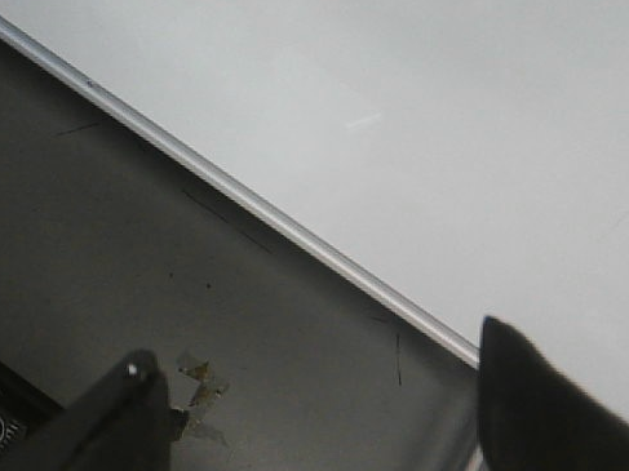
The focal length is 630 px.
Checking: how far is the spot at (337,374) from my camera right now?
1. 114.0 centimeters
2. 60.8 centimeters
1. 114.0 centimeters
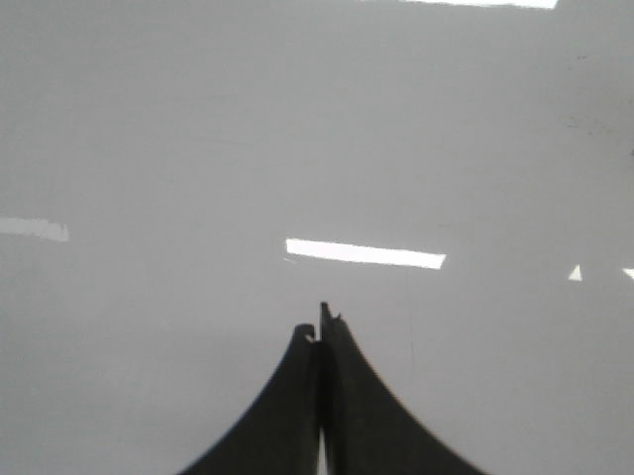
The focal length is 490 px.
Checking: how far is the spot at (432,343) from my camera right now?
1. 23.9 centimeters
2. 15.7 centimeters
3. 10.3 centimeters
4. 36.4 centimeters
4. 36.4 centimeters
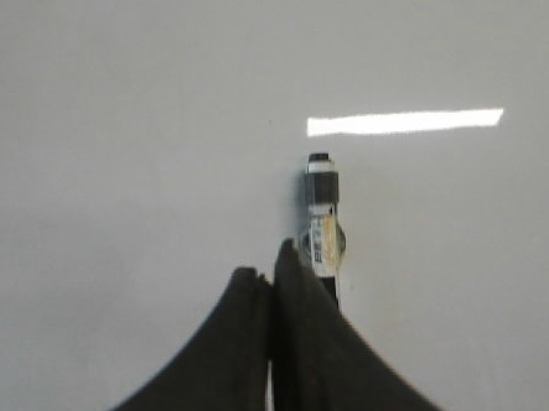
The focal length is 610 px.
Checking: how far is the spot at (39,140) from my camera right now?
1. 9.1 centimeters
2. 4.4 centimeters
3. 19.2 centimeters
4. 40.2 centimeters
4. 40.2 centimeters
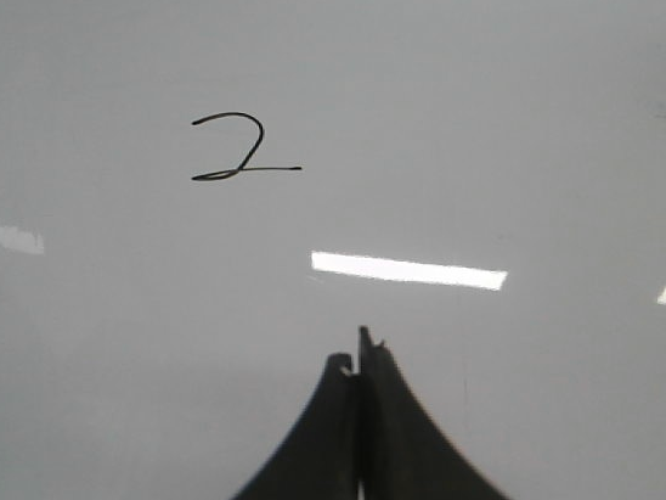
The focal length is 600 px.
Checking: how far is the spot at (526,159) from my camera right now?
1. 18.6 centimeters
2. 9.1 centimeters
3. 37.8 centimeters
3. 37.8 centimeters
